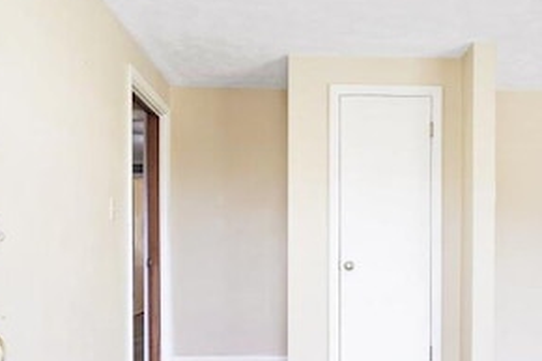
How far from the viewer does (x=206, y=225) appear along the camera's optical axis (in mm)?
4242

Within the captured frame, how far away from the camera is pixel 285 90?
4.30 m

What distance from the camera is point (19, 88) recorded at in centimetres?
206

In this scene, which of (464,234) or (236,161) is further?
(236,161)

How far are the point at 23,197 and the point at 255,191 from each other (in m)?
2.34

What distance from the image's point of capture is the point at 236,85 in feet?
13.9

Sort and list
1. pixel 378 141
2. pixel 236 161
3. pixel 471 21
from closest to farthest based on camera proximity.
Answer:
1. pixel 471 21
2. pixel 378 141
3. pixel 236 161

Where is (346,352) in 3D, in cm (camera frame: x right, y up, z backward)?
(51, -114, -333)

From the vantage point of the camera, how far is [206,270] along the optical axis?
4.21 m

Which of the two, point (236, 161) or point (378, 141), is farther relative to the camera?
point (236, 161)

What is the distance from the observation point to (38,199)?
2161mm

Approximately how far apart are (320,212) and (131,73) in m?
1.39

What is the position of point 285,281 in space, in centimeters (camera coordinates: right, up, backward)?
(13, -82, -415)

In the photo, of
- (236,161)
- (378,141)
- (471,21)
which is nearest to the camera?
(471,21)

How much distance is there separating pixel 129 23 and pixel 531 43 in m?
2.34

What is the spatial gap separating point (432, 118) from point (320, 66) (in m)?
0.81

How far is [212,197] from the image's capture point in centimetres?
426

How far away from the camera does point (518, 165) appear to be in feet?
12.8

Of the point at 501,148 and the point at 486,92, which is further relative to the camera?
the point at 501,148

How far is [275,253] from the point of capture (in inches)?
165

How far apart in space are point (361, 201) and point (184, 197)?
151 centimetres

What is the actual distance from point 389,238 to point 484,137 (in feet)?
2.85

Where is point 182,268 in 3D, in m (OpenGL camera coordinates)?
(-0.68, -0.71, -4.21)
